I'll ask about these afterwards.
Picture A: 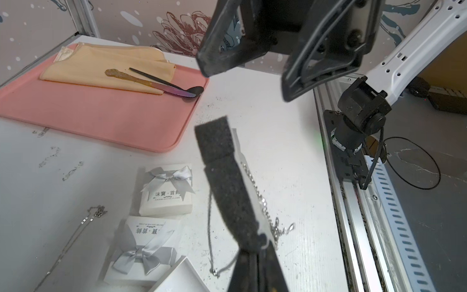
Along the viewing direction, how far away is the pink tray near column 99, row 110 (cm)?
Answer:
48.7 cm
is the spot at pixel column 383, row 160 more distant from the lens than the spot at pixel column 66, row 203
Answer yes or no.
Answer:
Yes
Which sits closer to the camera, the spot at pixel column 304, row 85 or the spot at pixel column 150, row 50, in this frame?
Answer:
The spot at pixel column 304, row 85
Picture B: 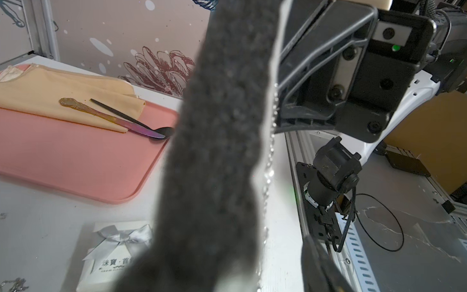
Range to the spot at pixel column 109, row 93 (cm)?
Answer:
54.4 cm
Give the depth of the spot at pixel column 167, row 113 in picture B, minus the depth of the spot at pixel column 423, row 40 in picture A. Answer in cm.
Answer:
25.3 cm
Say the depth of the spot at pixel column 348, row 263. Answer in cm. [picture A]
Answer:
35.4 cm
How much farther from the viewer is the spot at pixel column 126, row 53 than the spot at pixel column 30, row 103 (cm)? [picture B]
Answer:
18.6 cm
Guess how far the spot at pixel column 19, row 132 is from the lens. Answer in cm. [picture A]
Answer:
44.2 cm
